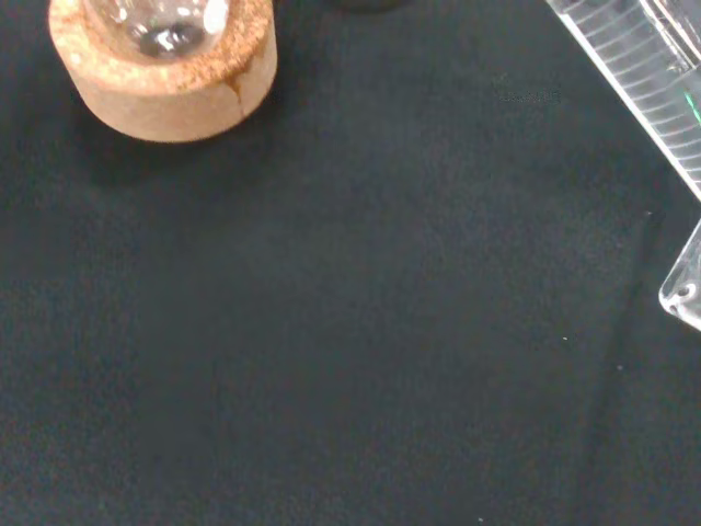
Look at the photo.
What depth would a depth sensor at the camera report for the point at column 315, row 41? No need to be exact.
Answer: Roughly 11 in.
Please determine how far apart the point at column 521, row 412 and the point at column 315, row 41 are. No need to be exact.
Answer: Best guess: 7 in.
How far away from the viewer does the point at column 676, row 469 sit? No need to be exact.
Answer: Depth: 9 in.
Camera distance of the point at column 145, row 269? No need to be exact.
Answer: Maybe 9 in.
